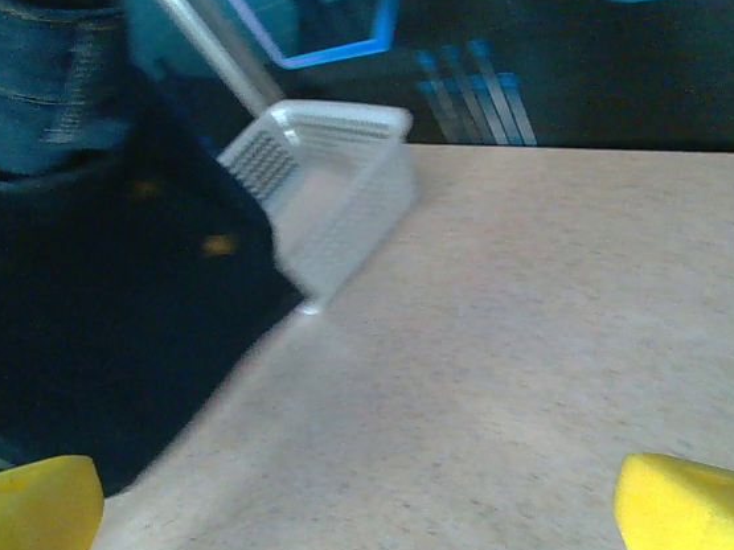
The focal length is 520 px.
(1) How far do you reckon the spot at (570, 491) is from the spot at (536, 475) in cm?
Solution: 2.5 centimetres
(2) distance camera the spot at (659, 76)
Measure in cm.
Solution: 43.5 centimetres
(3) How far does the spot at (464, 23) sit from the spot at (187, 82) in cm?
Solution: 44.2 centimetres
(4) What depth does the camera see the spot at (609, 368) at in cm?
Solution: 38.3 centimetres
(5) Which has more distance from the camera: the spot at (464, 23) or the spot at (570, 491)?
Solution: the spot at (464, 23)
(6) The spot at (536, 475) nearer to the lens than the spot at (602, 107)? Write 1 for yes and 0 for no.
Solution: 1
(7) How far does the spot at (187, 82) lie from the point of view of this shot in cm?
Solution: 76.0 centimetres
